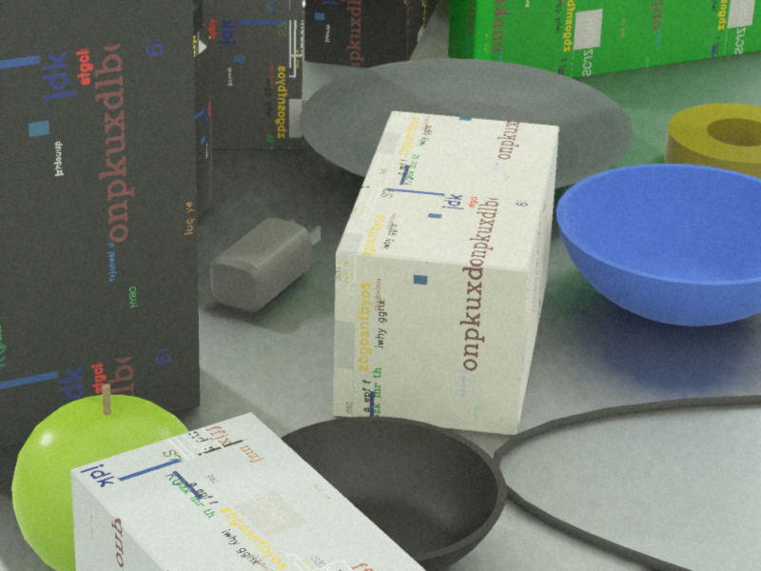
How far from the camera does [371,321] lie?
743 mm

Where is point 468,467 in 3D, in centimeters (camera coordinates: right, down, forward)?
(3.0, 6.3, 70.3)

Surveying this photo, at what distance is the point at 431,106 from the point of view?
100.2 cm

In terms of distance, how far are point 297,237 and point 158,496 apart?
0.902 feet

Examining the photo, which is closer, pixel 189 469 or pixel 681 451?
pixel 189 469

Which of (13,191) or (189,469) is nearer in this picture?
(189,469)

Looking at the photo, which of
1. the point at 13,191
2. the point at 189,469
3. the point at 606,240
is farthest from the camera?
the point at 606,240

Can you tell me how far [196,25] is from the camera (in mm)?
861

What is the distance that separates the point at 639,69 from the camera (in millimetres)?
1071

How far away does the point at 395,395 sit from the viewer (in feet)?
2.483

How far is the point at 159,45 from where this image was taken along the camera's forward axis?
69.4 centimetres

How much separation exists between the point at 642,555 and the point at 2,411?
233mm

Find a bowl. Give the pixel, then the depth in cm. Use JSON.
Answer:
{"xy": [669, 241], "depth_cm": 88.2}

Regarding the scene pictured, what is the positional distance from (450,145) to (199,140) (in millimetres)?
125

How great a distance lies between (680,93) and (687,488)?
361 mm

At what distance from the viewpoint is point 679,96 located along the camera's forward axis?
3.418 ft

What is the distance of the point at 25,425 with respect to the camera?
0.740 m

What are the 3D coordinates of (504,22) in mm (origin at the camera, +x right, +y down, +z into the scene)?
(62, -132, 1025)
